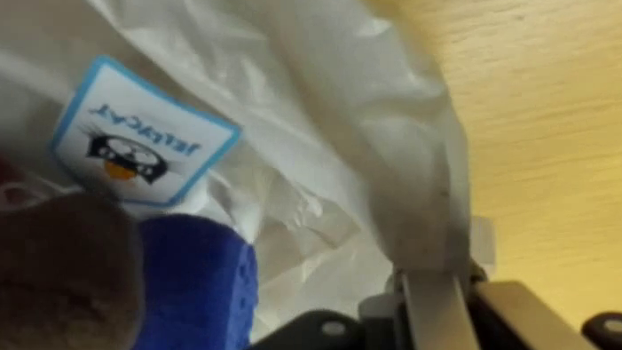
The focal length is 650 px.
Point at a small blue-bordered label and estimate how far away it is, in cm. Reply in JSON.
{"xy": [145, 131], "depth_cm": 13.6}
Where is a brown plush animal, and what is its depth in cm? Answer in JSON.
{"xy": [8, 296], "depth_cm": 12.0}
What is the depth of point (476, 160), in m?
0.25
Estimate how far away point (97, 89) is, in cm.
12.8
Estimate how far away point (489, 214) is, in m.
0.28
